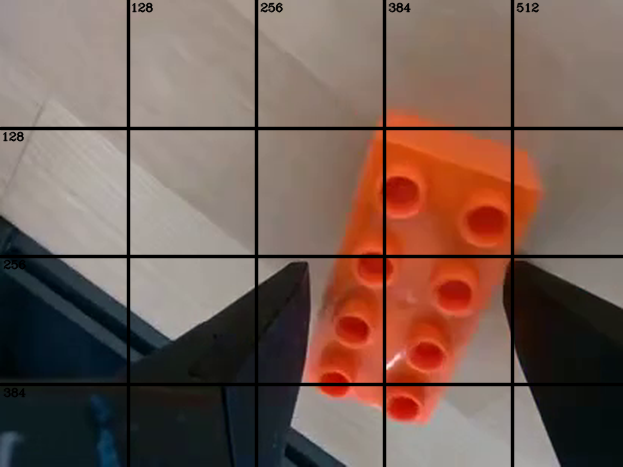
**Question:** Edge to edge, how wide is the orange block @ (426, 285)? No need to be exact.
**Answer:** 3 cm

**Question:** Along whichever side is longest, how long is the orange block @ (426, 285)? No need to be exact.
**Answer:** 7 cm

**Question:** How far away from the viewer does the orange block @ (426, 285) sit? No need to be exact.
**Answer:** 10 cm

